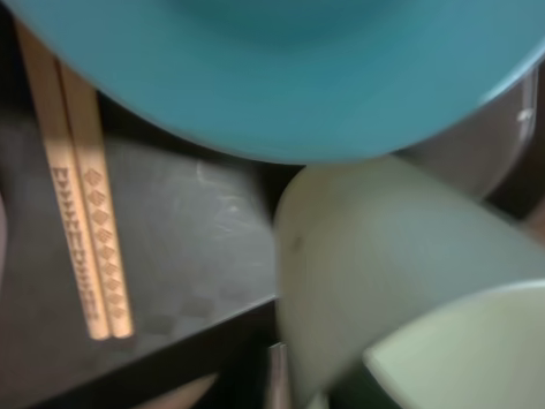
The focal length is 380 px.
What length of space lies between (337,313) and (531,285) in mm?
35

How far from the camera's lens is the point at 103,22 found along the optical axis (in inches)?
2.62

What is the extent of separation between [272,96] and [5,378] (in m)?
0.160

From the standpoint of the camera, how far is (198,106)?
2.98 inches

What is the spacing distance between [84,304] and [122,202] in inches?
1.84

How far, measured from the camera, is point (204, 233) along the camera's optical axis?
0.140 m

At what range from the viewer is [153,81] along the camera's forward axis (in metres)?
0.071

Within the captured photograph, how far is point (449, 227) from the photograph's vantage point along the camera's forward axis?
79 millimetres

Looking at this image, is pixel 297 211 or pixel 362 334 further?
pixel 297 211

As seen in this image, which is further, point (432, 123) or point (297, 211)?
point (297, 211)

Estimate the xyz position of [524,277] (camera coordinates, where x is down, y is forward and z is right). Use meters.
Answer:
(0.013, 0.064, 0.045)

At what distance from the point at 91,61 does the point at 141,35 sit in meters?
0.017

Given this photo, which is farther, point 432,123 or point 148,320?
point 148,320

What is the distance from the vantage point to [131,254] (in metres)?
0.138

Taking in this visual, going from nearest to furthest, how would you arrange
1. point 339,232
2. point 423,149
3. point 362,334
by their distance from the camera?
point 362,334
point 339,232
point 423,149

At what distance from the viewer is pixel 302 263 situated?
0.094m

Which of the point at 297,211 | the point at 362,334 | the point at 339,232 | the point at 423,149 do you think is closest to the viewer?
the point at 362,334

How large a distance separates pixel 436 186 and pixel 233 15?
0.072 metres

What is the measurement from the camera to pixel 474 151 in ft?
0.479

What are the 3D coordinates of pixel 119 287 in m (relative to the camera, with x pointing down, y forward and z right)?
(0.031, 0.140, -0.056)

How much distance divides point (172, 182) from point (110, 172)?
19 mm

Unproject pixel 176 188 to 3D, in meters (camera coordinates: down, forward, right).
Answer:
(-0.005, 0.128, -0.032)

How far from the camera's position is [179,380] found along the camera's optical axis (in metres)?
0.174
